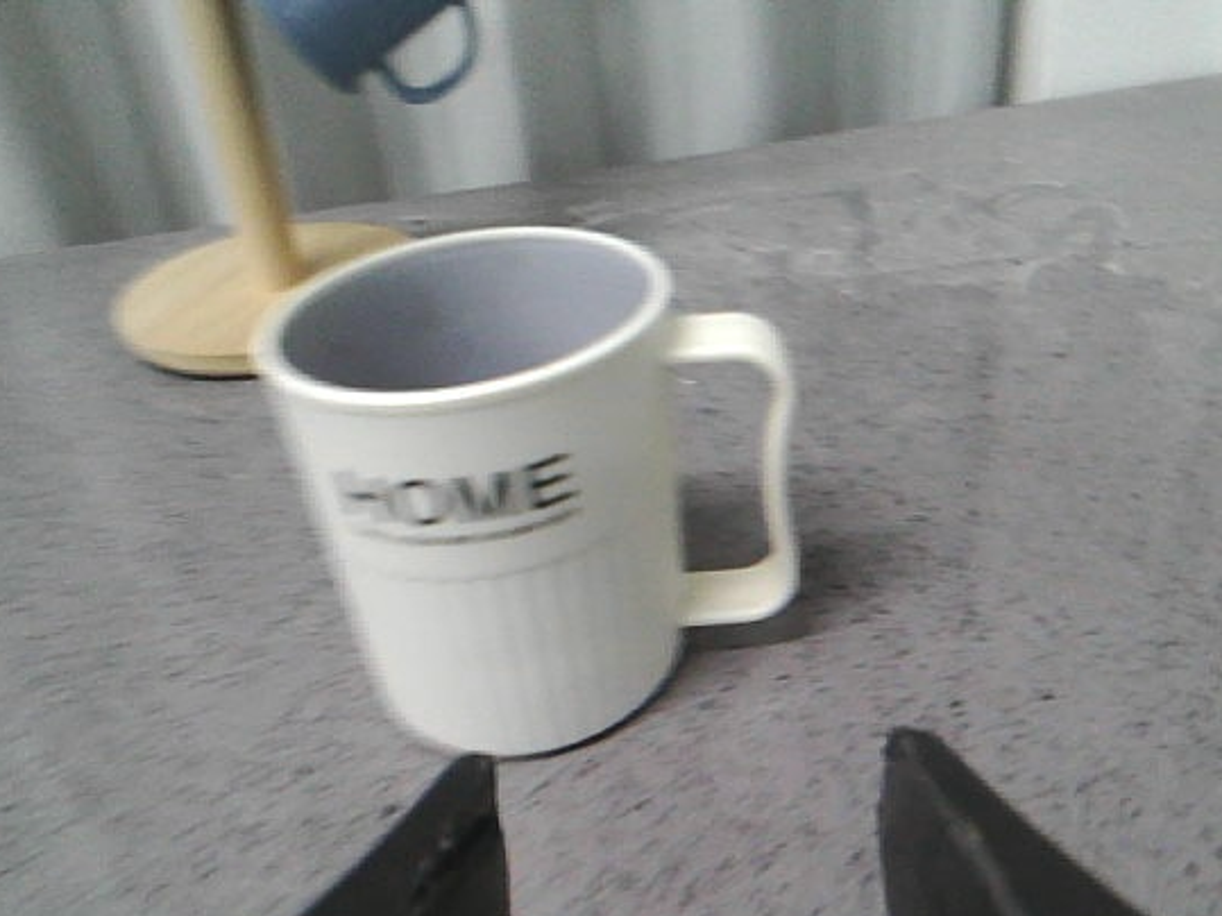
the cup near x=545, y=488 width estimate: 0.107 m.
